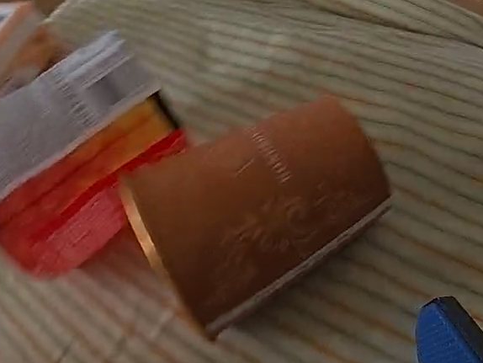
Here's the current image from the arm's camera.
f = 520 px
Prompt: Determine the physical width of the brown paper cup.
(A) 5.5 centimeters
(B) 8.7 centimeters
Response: (A) 5.5 centimeters

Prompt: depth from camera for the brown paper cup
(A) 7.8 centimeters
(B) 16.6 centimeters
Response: (B) 16.6 centimeters

